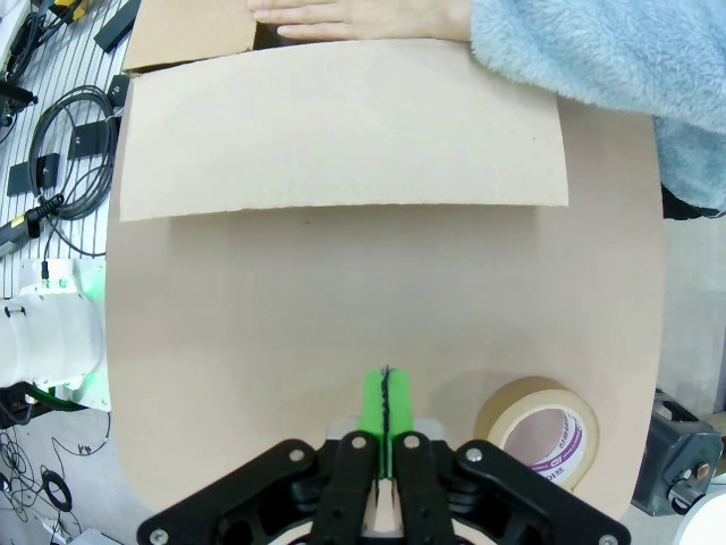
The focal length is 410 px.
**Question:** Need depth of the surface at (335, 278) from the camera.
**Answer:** 14.5 inches

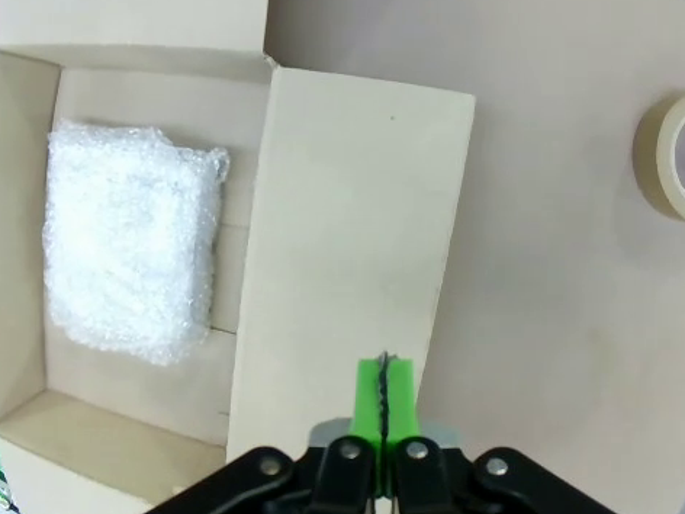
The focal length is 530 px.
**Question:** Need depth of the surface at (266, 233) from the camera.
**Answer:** 13.0 inches

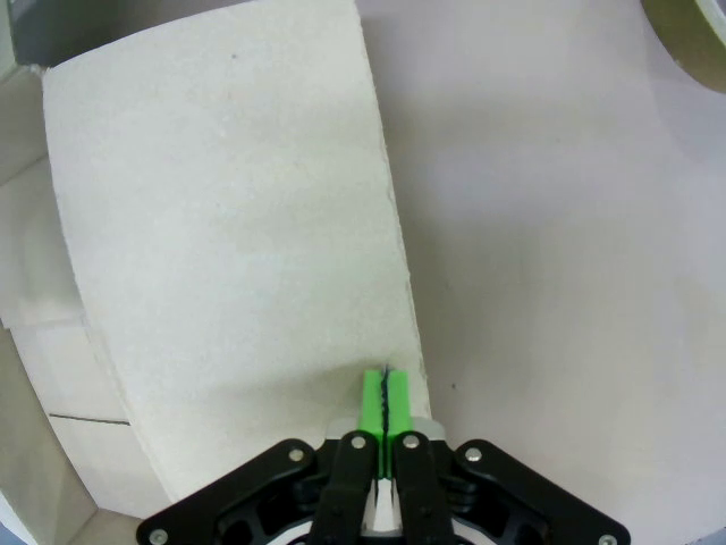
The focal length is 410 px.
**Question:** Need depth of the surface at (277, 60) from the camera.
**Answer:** 4.5 inches

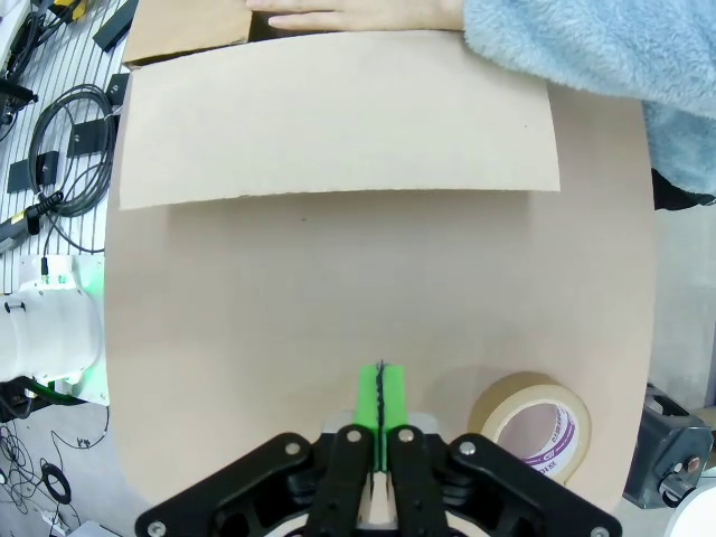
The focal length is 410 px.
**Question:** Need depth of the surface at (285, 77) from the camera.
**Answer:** 10.3 inches

